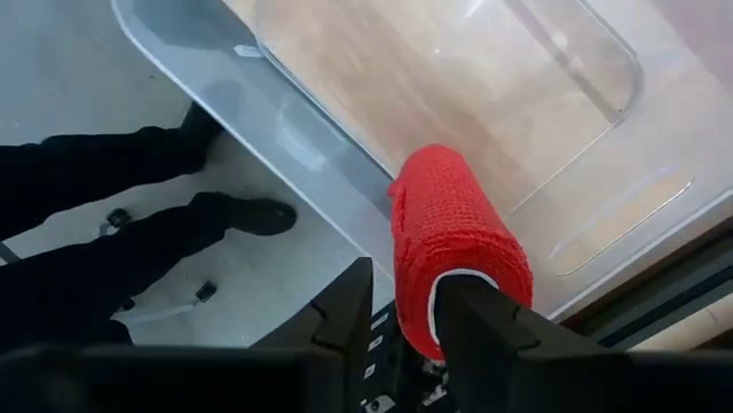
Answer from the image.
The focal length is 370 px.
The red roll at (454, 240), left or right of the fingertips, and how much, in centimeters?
Right by 1.1 centimeters.
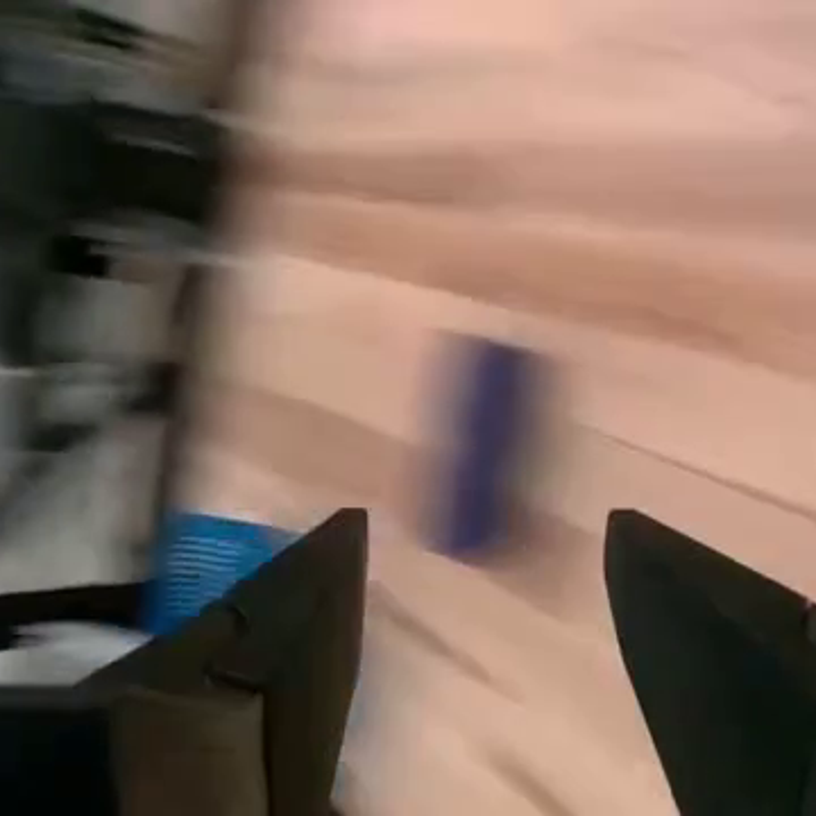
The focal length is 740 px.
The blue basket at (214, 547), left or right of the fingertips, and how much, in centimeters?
Left by 14.6 centimeters.
